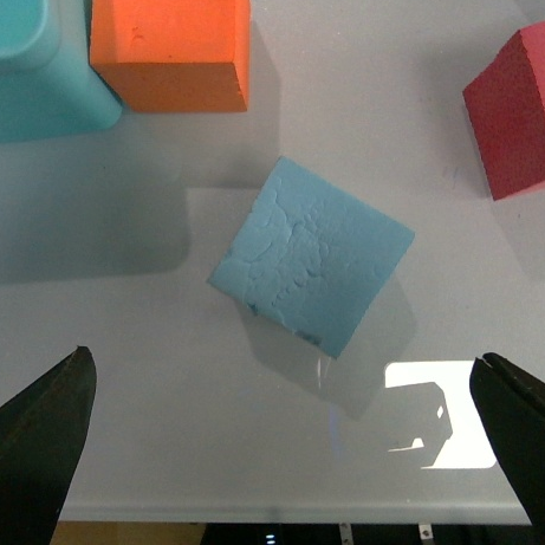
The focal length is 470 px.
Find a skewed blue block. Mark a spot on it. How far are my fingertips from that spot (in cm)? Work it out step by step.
Where the fingertips would meet: pixel (278, 367), depth ≈ 10.2 cm
Skewed blue block: pixel (312, 261), depth ≈ 18.3 cm
Forward = object depth - fingertip depth = 18.3 - 10.2 = 8.1 cm
Right of the fingertips ≈ 2.0 cm
Down from the fingertips ≈ -2.4 cm
Distance = √(forward² + right² + down²) = √(8.1² + 2.0² + (-2.4)²) = 8.7 cm
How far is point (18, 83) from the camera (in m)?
0.174
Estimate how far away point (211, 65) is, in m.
0.194
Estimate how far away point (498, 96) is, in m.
0.207
